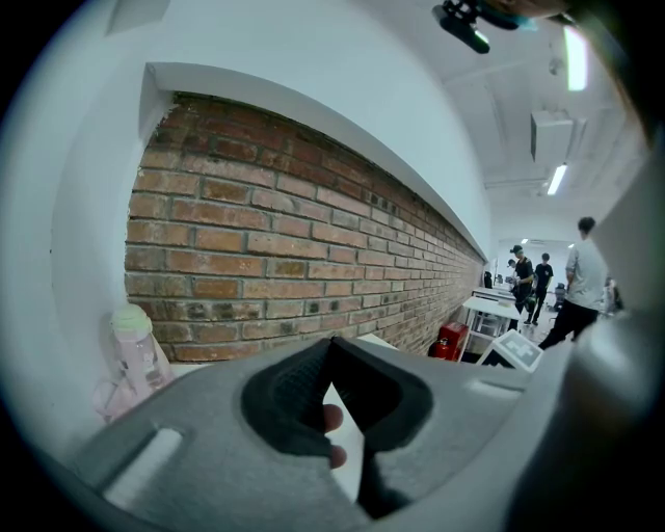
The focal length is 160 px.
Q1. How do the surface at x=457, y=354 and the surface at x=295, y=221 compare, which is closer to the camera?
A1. surface at x=295, y=221

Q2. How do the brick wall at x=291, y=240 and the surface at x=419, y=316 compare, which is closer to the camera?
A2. brick wall at x=291, y=240

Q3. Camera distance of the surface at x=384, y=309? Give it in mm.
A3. 696

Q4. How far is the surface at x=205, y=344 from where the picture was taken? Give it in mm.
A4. 308

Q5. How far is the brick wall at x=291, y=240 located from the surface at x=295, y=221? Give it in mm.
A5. 54

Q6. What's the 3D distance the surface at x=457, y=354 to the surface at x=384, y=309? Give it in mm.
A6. 1386

